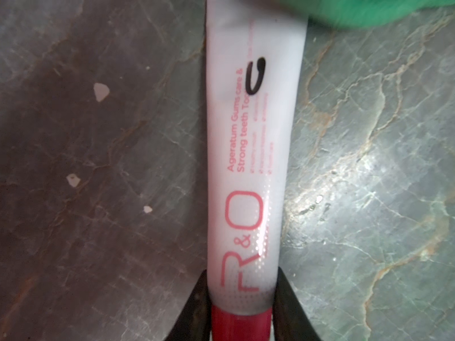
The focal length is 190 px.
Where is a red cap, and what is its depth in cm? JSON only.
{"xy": [240, 322], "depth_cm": 7.3}
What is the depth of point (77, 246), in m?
0.11
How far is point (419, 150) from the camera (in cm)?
10.2
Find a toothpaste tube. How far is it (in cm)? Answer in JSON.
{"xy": [251, 147], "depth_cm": 7.6}
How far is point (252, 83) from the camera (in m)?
0.08
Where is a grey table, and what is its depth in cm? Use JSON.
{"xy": [398, 192], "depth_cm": 10.5}
